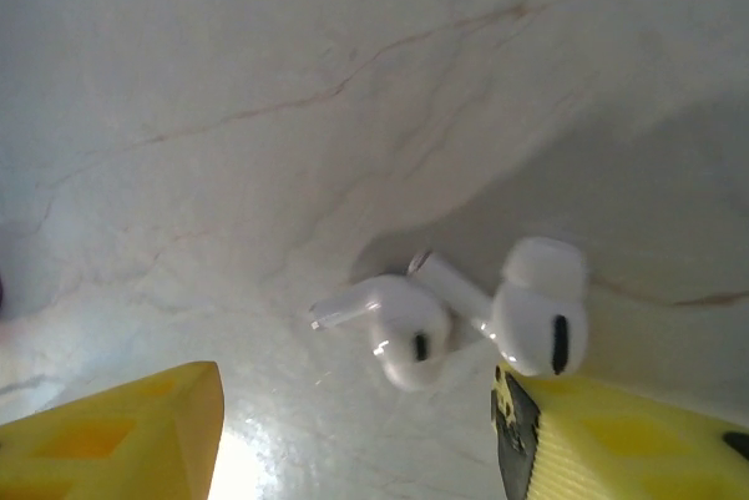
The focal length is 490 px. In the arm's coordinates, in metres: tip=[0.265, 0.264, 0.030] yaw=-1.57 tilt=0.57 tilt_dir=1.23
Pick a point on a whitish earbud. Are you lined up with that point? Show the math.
Whitish earbud: at (410, 328)
Going straight down, the gripper lands at: (388, 352)
Error right in the image ≈ 0.005 m
Error up in the image ≈ 0.006 m
Image right, in the arm's axes = (cos(yaw), sin(yaw)) = (cos(-1.57), sin(-1.57)) = (0.001, -1.000)
Image up, in the arm's axes = (-sin(yaw), cos(yaw)) = (1.000, 0.001)
Move = error right × image right + error up × image up = 0.005 × (0.001, -1.000) + 0.006 × (1.000, 0.001) = (0.006, -0.005) m
Target = tip + move = (0.265, 0.264) + (0.006, -0.005) = (0.271, 0.259) m
Distance to move = √(0.006² + (-0.005)²) = 0.008 m
Lined up (within 0.02 m)? 0.008 < 0.02, so yes
